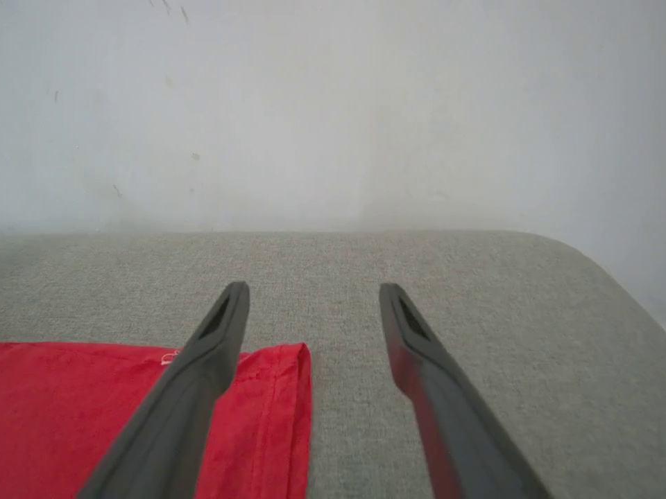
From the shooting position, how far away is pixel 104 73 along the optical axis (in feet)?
1.21

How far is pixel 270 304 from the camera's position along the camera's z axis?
267 millimetres

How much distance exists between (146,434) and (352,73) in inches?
15.37

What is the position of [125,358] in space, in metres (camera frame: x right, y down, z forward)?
(-0.135, 0.071, 0.215)

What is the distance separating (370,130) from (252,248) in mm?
202

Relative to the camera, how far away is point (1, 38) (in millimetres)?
344

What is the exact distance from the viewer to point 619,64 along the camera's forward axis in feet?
1.20

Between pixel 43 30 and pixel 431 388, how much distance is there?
1.661 feet

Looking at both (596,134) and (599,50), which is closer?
(599,50)

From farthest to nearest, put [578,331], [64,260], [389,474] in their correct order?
[64,260]
[578,331]
[389,474]

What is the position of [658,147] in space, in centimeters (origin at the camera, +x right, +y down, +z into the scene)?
(40.0, -12.5, 42.5)

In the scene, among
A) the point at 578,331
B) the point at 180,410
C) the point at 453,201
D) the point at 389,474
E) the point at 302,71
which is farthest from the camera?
the point at 453,201

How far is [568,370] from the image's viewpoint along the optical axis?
0.767 ft

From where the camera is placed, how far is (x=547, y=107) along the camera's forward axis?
15.58 inches

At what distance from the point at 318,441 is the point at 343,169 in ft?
1.10

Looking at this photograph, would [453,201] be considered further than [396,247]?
Yes

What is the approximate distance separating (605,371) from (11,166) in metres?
0.69

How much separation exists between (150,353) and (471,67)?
40.5cm

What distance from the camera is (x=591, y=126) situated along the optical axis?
0.41m

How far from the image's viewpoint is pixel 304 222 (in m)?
0.50

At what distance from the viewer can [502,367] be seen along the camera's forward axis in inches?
9.09

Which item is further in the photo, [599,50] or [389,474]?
[599,50]

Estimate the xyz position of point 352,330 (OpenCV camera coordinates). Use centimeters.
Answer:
(1.4, 5.9, 24.8)
